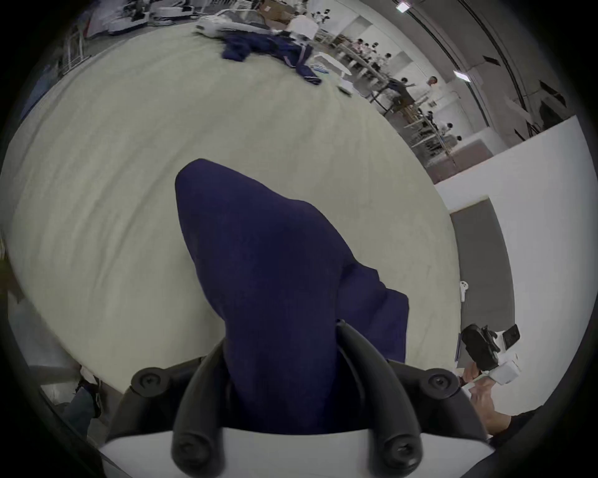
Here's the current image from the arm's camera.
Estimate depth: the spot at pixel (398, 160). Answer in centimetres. Approximately 53.5 cm.
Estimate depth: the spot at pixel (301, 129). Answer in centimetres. Approximately 27.3 cm.
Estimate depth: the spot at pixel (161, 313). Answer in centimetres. Approximately 11.3 cm.
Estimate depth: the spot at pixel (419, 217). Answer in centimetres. Approximately 48.7 cm.
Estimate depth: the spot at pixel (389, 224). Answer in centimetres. Approximately 34.3 cm.
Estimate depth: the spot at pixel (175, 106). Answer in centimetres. Approximately 15.8 cm.
